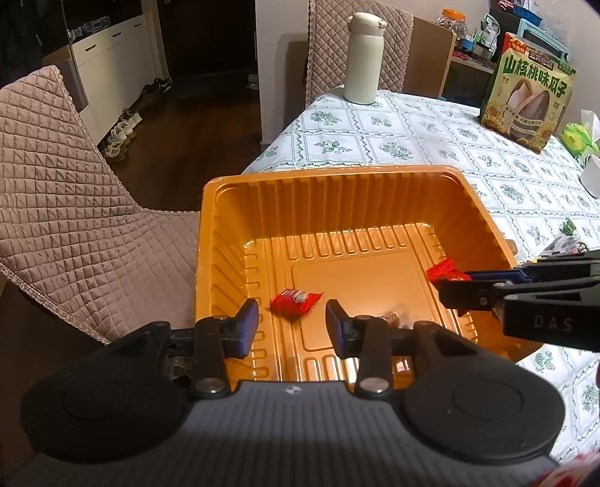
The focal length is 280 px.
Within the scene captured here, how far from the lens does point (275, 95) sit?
133.2cm

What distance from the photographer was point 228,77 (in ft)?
8.03

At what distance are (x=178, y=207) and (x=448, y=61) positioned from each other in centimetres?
141.0

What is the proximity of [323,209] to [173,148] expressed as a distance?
1.74 meters

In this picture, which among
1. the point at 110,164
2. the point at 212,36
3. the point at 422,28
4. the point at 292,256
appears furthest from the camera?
the point at 212,36

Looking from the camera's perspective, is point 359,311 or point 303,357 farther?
point 359,311

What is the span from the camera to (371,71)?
44.8 centimetres

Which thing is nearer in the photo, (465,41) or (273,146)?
(273,146)

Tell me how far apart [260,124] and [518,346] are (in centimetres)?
193.4

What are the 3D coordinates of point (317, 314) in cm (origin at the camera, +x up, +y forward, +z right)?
(-6.8, 23.8, 2.1)

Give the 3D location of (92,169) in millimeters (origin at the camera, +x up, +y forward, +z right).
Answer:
(167, 547, -496)

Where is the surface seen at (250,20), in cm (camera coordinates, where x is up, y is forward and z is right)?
(203.4, 202.8, -40.1)

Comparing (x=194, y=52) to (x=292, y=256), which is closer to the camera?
(x=292, y=256)

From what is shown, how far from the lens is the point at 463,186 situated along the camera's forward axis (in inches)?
10.03

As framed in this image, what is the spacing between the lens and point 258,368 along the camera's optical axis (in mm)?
207

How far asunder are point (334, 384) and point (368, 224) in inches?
9.86

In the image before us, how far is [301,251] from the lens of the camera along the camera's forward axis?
281 millimetres

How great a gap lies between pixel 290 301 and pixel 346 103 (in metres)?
0.43

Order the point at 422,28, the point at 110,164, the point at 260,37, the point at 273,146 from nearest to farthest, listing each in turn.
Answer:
the point at 273,146 < the point at 422,28 < the point at 260,37 < the point at 110,164

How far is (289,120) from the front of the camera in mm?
1449

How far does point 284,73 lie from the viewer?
48.54 inches

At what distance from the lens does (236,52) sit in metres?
2.30

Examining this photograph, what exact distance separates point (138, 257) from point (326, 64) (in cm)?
99.2
